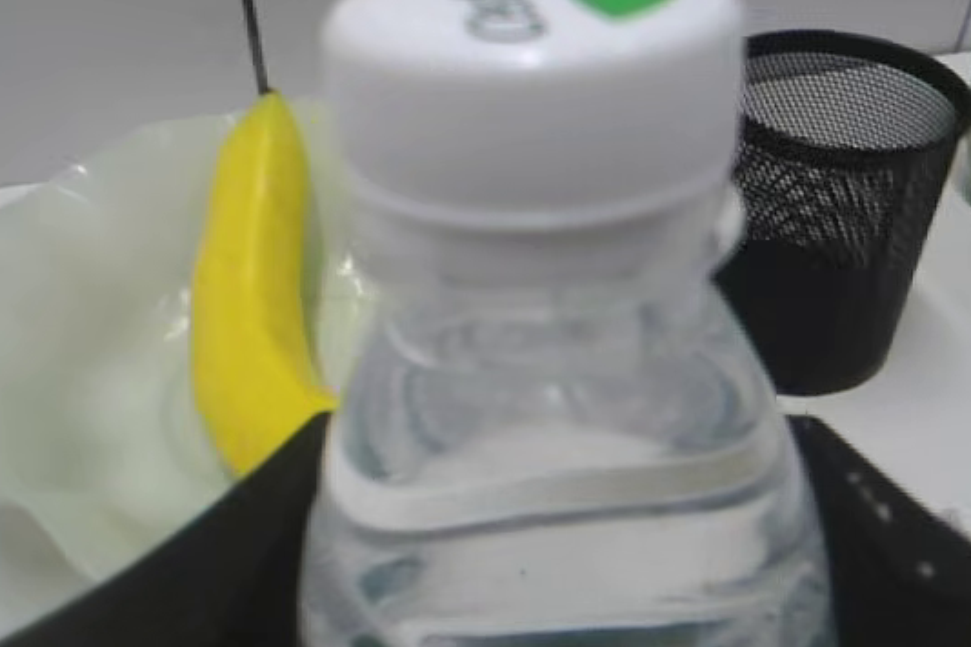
[request] What distance lies between the banana and the tips of the gripper? No need to be exact.
[reply] 6 inches
